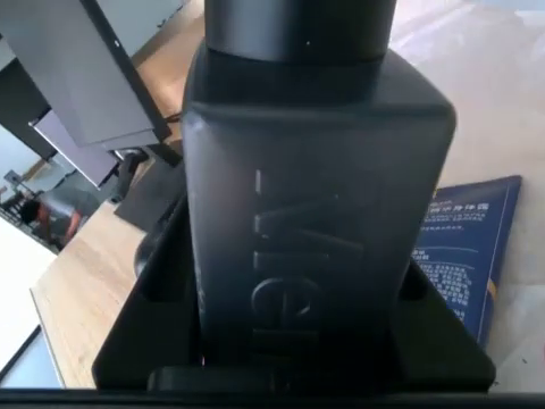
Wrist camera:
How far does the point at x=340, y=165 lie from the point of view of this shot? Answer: 0.053m
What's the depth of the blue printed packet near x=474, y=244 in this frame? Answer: 0.221m
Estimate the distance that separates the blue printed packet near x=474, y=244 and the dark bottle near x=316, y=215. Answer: 0.197m
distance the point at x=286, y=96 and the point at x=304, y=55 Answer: 0.011m
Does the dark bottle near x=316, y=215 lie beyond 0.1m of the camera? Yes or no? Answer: no
